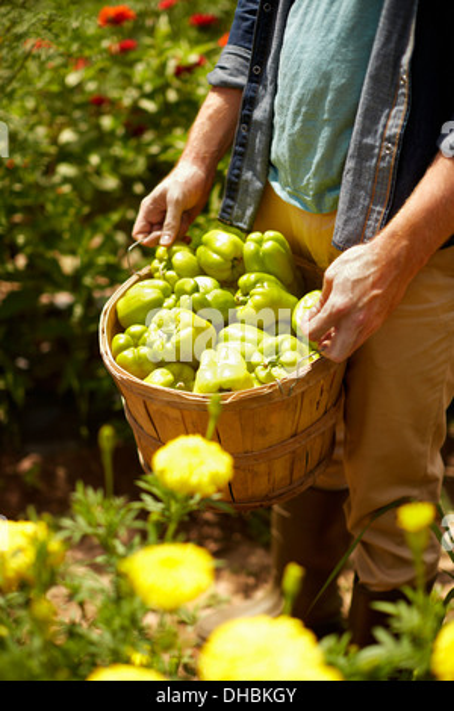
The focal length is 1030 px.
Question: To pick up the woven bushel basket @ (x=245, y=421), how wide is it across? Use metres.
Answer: 0.36 m

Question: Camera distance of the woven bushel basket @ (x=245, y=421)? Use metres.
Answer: 1.43 m

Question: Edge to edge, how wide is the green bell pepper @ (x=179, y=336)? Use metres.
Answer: 0.08 m

